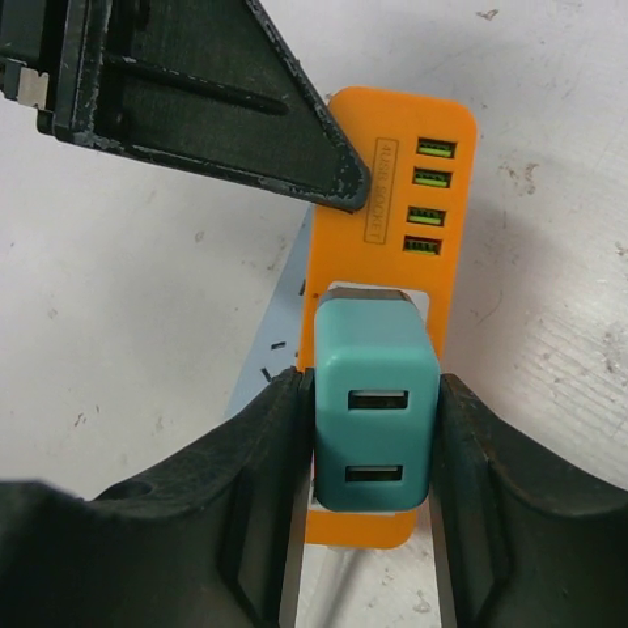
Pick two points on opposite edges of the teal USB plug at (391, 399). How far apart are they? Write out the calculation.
True size: about 2.5 cm
Edge pixels: (315, 399), (436, 399)
Size in pixels = 436 - 315 = 121 px
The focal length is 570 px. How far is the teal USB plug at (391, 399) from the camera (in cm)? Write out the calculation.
Depth = focal length * true size / size in pixels = 570 * 2.5 / 121 = 11.8 cm
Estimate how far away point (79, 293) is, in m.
0.368
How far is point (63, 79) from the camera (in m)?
0.143
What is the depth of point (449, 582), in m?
0.110
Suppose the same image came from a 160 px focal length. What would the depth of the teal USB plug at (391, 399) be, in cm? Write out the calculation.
Depth = focal length * true size / size in pixels = 160 * 2.5 / 121 = 3.3 cm
